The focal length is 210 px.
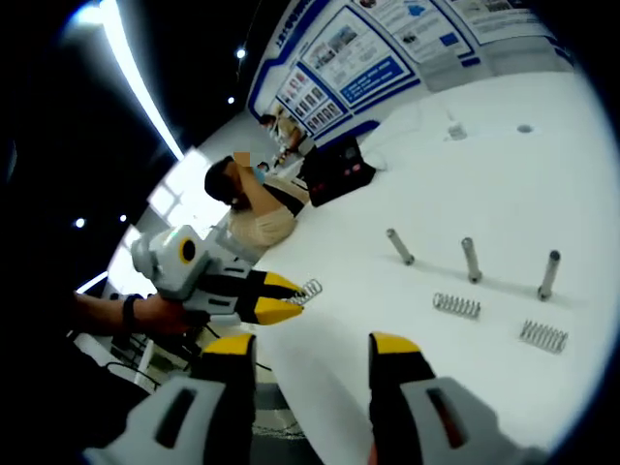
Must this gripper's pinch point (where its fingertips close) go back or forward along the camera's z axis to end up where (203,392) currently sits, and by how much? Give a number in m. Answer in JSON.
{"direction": "back", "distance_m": 0.075}

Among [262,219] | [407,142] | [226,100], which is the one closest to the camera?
[407,142]

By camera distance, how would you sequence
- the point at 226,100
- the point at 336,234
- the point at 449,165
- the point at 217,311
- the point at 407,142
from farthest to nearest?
the point at 226,100, the point at 407,142, the point at 336,234, the point at 449,165, the point at 217,311

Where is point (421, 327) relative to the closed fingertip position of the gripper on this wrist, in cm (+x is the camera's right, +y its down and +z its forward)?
(10.7, 2.8, 4.8)

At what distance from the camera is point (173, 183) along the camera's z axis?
3492mm

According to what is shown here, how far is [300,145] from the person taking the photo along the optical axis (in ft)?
7.051

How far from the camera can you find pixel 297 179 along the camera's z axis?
2099mm

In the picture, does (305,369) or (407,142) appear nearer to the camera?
(305,369)

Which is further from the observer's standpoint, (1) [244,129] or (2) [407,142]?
(1) [244,129]

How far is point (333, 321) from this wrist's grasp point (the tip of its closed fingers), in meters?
0.154

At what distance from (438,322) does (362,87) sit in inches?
105.24

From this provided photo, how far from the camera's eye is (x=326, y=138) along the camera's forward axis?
327.6cm

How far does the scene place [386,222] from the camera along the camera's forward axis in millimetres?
339

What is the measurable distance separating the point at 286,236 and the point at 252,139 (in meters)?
4.263

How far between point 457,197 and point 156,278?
402 mm

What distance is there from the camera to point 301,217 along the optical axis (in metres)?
0.688

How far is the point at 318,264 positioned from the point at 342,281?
3.79 inches

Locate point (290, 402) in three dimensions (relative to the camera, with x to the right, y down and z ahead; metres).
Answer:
(-0.030, 0.215, 0.205)

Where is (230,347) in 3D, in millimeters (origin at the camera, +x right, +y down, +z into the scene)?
(-41, 53, 85)

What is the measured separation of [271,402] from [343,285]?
0.216m

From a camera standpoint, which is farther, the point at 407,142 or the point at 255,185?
the point at 255,185

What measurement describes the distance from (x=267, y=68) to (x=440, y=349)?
378.5 centimetres

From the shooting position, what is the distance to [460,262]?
0.609 feet

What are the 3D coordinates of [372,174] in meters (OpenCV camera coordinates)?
(0.157, -0.173, 0.505)

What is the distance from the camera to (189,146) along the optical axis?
3.494 m

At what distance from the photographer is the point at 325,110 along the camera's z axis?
269.8cm

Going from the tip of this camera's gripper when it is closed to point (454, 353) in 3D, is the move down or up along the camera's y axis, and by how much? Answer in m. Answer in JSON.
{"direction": "down", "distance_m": 0.039}
